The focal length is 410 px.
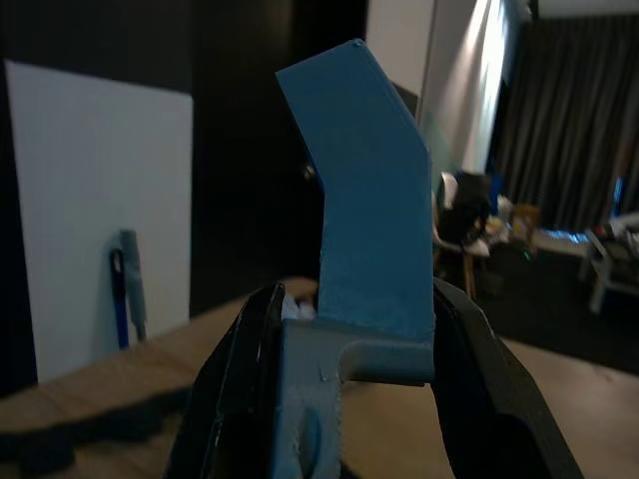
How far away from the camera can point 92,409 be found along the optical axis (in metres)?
0.368

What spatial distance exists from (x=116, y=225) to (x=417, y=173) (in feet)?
2.745

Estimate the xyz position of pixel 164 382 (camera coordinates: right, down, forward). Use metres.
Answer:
(-0.162, 0.152, 0.415)

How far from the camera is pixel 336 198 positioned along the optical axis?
0.334 ft

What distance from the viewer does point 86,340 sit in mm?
796

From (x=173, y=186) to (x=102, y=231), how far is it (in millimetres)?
181

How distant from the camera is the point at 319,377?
70 millimetres

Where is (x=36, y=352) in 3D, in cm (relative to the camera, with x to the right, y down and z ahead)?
(-51.1, 21.0, 71.7)

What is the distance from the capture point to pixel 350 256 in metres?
0.093

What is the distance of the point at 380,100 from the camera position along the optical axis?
0.113 m

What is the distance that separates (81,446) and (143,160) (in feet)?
2.121

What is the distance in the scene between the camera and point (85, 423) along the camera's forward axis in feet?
1.046

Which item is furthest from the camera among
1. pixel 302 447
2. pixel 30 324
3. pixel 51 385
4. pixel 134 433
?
pixel 30 324

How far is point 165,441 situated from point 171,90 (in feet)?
2.454

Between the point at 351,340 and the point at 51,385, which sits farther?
the point at 51,385

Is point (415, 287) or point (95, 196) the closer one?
point (415, 287)

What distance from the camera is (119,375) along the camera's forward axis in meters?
0.419

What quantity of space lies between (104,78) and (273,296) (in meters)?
0.846

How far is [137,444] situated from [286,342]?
1.043ft

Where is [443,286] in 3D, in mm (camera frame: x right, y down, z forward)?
(31, 13, 100)

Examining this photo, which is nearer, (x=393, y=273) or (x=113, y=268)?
(x=393, y=273)

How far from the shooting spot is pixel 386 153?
0.105 metres

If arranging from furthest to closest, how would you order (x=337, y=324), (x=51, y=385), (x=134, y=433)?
(x=51, y=385)
(x=134, y=433)
(x=337, y=324)
